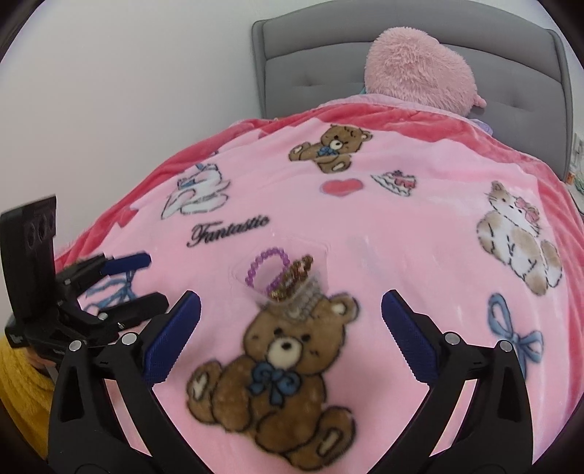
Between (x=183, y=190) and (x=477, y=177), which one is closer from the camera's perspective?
(x=477, y=177)

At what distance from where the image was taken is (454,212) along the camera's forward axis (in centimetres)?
30.9

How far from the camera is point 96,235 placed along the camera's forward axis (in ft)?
1.609

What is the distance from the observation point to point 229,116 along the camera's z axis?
39.75 inches

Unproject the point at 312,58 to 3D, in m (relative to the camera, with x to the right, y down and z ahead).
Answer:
(0.103, -0.785, 0.801)

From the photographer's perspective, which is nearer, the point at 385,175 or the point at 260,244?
the point at 260,244

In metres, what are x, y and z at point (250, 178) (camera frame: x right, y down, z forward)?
(-0.093, -0.123, 0.520)

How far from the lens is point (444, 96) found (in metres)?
0.492

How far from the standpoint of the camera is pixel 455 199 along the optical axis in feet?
1.089

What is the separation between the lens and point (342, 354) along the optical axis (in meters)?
0.210

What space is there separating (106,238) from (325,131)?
714mm

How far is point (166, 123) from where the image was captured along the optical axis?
0.788m

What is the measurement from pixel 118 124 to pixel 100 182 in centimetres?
24.3

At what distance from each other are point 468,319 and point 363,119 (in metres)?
0.567

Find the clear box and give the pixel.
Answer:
[281, 281]

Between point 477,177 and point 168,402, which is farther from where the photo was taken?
point 477,177

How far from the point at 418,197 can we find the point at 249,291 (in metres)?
0.334

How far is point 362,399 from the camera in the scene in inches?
6.52
